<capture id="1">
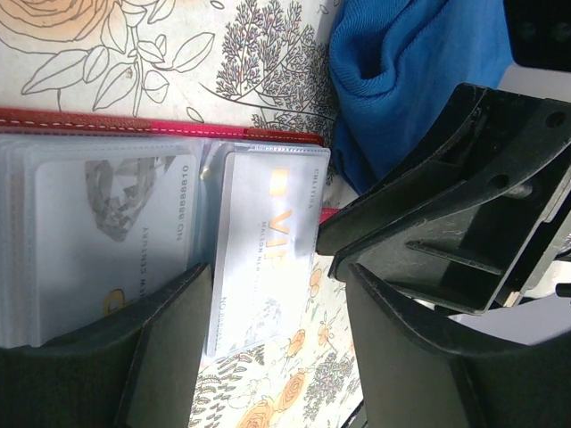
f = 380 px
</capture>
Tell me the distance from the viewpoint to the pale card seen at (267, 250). ~16.7cm
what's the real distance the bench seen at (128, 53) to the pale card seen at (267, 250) ~9.2cm
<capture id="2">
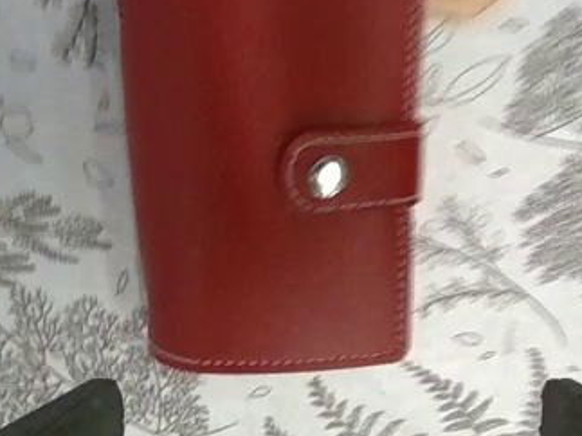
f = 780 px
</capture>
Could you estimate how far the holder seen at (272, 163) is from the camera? ~19.5cm
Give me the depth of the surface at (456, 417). ~24.8cm
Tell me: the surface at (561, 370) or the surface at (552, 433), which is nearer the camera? the surface at (552, 433)
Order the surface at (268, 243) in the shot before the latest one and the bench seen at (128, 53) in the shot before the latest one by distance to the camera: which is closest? the bench seen at (128, 53) in the shot before the latest one
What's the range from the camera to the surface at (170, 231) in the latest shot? ~20.2cm
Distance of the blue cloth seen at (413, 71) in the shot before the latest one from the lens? ~19.4cm
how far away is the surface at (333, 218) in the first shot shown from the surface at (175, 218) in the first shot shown ~8.8cm
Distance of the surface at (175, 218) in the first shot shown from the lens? ~12.3cm
